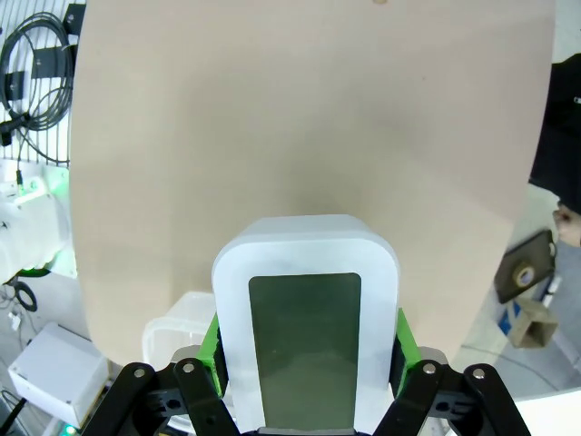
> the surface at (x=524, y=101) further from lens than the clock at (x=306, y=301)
Yes.
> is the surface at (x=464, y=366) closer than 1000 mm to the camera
No.
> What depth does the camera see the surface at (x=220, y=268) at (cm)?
10.5
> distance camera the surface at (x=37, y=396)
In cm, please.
123.0
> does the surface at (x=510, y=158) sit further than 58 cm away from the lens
No.
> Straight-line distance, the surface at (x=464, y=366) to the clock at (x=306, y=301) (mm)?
1945
